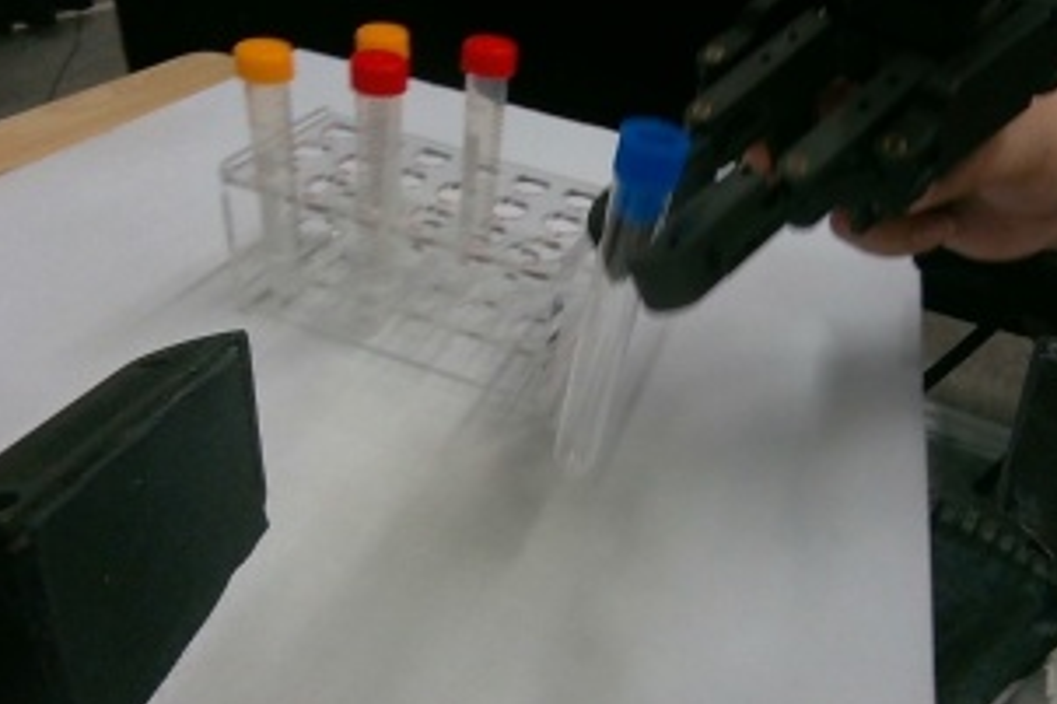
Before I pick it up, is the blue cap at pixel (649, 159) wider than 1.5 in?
no

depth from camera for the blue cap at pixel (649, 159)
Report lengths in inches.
6.8 in

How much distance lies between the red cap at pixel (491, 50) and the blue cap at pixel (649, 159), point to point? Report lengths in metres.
0.159 m

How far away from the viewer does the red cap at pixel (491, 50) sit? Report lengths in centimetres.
30.4 cm

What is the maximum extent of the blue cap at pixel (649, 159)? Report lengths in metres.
0.024 m

